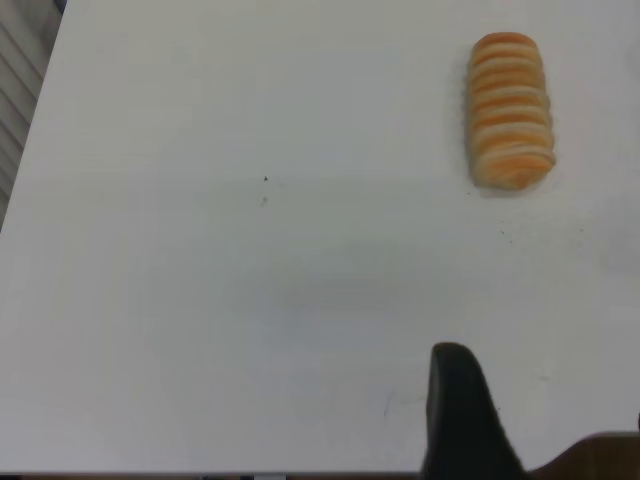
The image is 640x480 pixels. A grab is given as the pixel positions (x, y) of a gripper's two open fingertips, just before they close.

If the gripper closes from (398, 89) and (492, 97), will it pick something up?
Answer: No

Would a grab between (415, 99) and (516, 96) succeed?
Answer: No

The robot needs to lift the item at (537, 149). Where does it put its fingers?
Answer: [[453, 116], [557, 119]]

